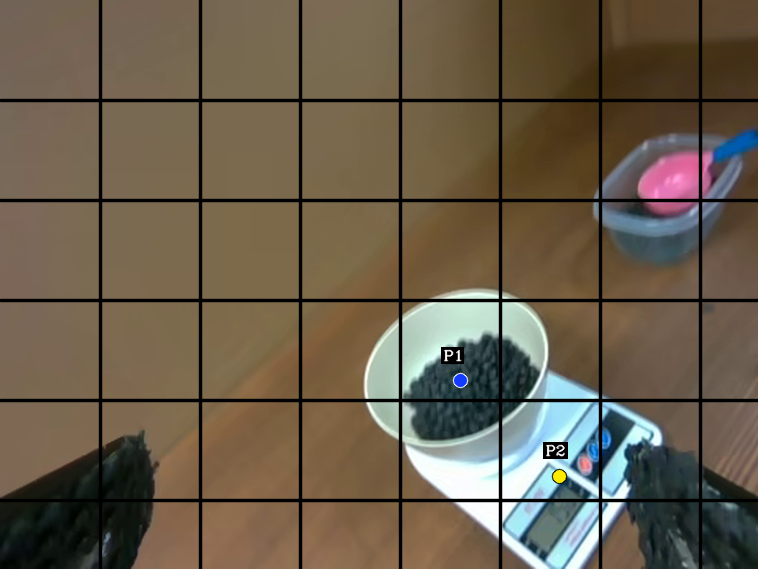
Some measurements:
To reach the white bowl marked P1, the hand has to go right.
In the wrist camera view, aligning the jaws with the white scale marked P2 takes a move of 12.9 centimeters to the right and 25.2 centimeters down.
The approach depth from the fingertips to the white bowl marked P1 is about 31.7 centimeters.
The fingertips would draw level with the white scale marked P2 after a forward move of 23.7 centimeters.
